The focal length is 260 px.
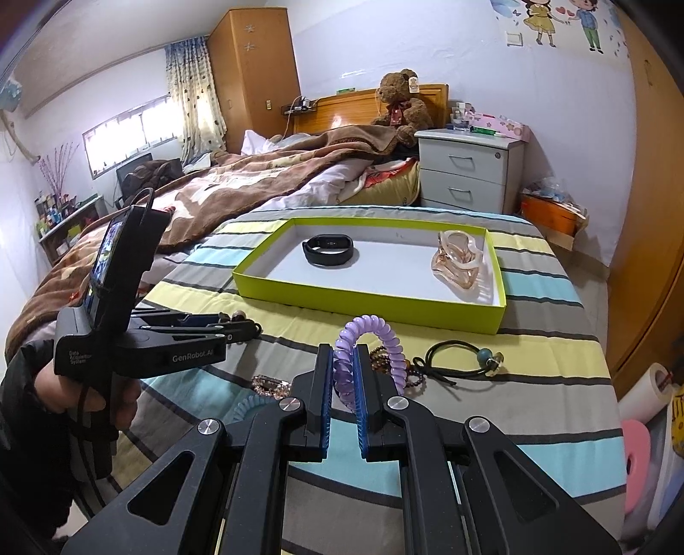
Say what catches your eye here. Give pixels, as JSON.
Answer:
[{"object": "matte wristband", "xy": [329, 249]}, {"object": "glossy lilac coil tie", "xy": [371, 342]}]

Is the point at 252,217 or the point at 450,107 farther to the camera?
the point at 450,107

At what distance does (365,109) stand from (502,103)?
0.91m

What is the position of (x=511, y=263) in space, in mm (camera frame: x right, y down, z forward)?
(214, -29, 279)

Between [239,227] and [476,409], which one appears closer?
[476,409]

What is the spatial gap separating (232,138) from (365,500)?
2.82 m

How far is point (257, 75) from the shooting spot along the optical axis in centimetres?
161.3

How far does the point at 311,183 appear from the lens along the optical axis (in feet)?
2.58

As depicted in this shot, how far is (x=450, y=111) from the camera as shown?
110.0cm

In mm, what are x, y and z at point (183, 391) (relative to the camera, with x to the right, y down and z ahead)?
(-142, 95, 194)

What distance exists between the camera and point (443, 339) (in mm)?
210

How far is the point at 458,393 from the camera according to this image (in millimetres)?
168

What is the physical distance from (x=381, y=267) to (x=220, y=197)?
0.73 metres

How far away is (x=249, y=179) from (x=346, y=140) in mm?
487

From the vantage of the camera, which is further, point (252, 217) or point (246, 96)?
point (246, 96)

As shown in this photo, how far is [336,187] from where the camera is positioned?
0.84m

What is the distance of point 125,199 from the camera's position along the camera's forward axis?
1.70 m

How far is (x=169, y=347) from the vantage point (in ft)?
0.42
